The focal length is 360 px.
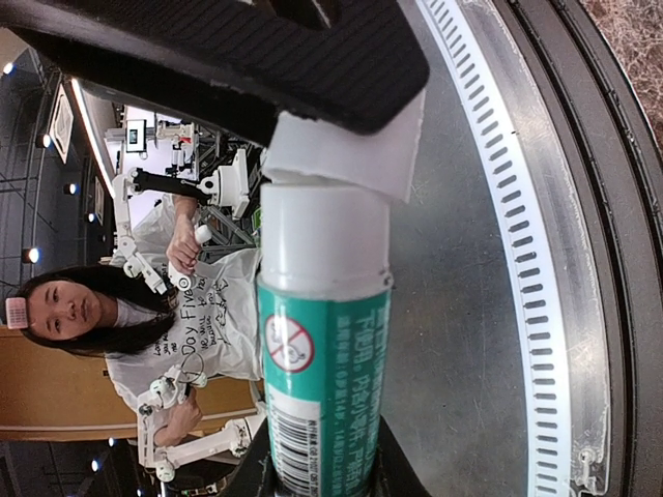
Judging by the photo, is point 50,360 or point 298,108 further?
point 50,360

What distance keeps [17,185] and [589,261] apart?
17.430 feet

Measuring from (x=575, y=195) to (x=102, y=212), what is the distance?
588.0cm

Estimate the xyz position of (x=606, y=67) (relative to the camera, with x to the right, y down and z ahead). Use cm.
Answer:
(16.6, -10.6, 14.2)

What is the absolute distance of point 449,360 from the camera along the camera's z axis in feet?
0.950

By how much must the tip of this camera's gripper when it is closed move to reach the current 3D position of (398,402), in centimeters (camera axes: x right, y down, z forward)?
(8.4, 11.7, 26.8)

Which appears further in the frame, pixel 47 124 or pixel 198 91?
pixel 47 124

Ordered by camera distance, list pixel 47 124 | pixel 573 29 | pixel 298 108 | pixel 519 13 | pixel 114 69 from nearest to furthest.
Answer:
pixel 298 108 < pixel 114 69 < pixel 573 29 < pixel 519 13 < pixel 47 124

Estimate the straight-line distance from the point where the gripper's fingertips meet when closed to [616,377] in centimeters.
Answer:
18.3

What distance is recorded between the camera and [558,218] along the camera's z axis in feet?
0.621

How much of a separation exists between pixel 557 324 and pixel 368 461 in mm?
193

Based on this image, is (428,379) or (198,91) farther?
(428,379)

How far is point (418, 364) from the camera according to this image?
330mm

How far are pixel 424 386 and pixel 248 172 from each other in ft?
2.295

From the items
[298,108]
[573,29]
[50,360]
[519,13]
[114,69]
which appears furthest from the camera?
[50,360]

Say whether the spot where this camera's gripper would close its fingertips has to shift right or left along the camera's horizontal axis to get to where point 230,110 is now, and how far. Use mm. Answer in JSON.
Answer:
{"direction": "left", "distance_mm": 19}

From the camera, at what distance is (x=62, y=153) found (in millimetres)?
4031

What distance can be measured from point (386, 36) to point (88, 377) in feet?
8.468

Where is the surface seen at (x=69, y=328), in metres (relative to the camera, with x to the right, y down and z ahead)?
(-0.614, 0.194, 0.702)

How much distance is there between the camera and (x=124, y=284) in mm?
846

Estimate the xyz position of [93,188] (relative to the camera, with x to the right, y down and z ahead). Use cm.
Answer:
(-356.0, -94.0, 471.4)

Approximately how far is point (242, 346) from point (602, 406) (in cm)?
91.4

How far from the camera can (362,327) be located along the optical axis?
0.052 meters

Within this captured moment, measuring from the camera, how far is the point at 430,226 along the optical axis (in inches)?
12.05

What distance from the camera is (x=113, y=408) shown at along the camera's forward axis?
6.314 feet

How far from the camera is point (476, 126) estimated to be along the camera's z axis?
247 millimetres

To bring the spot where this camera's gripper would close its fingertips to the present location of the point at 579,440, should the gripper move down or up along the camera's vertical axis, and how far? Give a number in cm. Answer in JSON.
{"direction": "down", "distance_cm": 7.3}
